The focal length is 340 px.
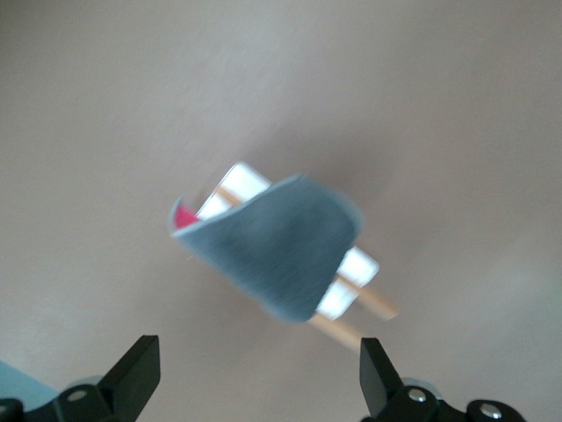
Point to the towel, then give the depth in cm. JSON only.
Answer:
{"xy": [277, 251], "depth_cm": 29.9}

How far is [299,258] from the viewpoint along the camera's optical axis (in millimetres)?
302

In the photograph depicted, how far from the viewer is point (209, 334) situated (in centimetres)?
46.8

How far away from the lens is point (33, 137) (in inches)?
15.37

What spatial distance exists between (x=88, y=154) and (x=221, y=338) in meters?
0.293

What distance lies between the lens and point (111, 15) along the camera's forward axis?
0.374 metres

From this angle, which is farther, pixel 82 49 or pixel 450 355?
pixel 450 355

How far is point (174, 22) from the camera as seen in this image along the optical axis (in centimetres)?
38.2

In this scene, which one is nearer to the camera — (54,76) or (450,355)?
(54,76)

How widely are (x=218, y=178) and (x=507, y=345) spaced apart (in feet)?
1.685

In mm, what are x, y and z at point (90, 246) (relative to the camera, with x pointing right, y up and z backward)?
(-243, -40, -423)

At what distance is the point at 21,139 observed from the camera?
38.9 cm

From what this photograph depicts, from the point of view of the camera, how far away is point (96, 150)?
40.1cm

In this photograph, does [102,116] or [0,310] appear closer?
[102,116]

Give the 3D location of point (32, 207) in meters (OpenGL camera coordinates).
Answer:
(-0.303, 0.009, -0.406)

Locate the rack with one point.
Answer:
(351,268)

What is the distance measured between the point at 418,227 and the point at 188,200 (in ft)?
1.022

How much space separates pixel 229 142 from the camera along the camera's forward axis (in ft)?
1.370

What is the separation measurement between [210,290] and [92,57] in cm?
31.1
